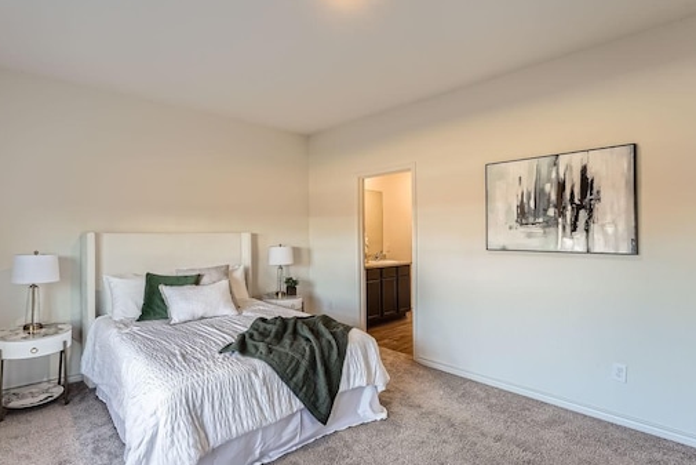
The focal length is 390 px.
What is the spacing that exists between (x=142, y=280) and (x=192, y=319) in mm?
642

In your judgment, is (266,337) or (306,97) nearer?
(266,337)

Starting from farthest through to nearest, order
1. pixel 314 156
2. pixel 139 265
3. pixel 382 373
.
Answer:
pixel 314 156
pixel 139 265
pixel 382 373

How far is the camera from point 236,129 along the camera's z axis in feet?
14.9

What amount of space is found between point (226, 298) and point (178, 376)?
4.73ft

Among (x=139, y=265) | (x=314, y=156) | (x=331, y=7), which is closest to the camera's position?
(x=331, y=7)

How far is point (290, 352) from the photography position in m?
2.40

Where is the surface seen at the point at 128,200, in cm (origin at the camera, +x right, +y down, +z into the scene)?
(-216, -31, 365)

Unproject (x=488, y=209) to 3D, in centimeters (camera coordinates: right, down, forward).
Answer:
(122, -21, 352)

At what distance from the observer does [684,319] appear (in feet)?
8.68

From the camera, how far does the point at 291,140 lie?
16.9 ft

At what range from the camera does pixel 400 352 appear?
14.5ft

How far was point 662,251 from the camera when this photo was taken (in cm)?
272

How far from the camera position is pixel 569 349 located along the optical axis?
10.2 ft

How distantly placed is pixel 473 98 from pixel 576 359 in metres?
2.31

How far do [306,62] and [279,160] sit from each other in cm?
205

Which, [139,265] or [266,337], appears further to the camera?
[139,265]

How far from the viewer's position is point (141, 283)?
130 inches

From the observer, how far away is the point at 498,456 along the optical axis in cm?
241

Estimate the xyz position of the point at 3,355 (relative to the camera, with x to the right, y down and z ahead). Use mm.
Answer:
(-2433, 864, 2545)

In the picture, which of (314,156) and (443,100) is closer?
(443,100)

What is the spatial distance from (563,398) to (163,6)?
3.90 meters

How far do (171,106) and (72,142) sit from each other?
3.40 ft
